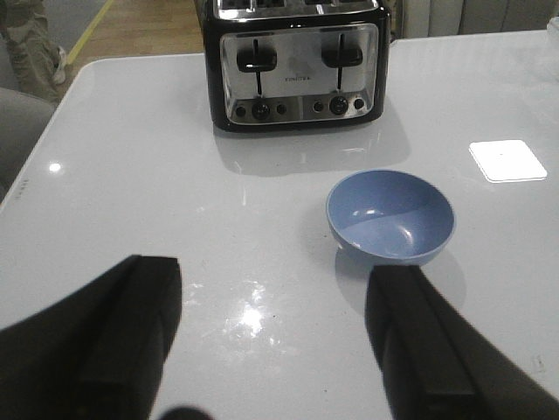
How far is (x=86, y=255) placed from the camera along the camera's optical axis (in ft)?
1.67

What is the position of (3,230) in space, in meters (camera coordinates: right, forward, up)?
(-0.348, 0.543, -0.050)

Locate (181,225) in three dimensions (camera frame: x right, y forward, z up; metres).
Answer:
(-0.124, 0.536, -0.043)

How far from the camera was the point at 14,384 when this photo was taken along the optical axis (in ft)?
0.20

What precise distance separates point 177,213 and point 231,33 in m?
0.24

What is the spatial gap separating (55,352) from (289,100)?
586 millimetres

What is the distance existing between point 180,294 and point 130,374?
3.8 centimetres

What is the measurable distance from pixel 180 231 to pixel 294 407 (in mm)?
248

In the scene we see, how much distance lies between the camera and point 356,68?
603 millimetres

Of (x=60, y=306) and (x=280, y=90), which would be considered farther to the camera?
(x=280, y=90)

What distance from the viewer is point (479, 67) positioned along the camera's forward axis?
0.80 m

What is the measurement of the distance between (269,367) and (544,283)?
296mm

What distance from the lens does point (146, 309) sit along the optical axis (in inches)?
3.59

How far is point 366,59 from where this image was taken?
59.5 cm

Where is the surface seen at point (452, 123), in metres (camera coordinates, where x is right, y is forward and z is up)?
(0.269, 0.672, 0.104)

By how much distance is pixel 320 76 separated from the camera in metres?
0.61

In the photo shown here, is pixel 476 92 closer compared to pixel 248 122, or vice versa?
pixel 248 122

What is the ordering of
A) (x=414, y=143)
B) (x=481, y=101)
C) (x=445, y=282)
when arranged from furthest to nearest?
(x=481, y=101) > (x=414, y=143) > (x=445, y=282)

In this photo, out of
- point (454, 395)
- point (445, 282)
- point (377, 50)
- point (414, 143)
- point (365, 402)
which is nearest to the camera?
point (454, 395)

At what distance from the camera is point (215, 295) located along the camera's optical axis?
0.46m

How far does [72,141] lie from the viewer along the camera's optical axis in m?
0.68

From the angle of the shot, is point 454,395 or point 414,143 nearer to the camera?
point 454,395

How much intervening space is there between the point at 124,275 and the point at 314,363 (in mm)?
335
